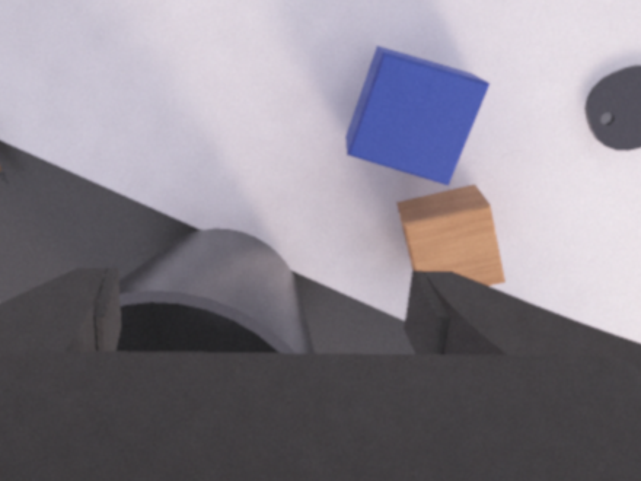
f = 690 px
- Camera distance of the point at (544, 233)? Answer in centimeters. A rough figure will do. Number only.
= 25
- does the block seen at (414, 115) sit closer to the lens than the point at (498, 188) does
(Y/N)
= Y
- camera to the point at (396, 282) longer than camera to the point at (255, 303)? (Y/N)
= Y
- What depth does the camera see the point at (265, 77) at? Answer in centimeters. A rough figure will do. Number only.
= 23
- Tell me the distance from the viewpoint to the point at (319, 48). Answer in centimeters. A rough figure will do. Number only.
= 23
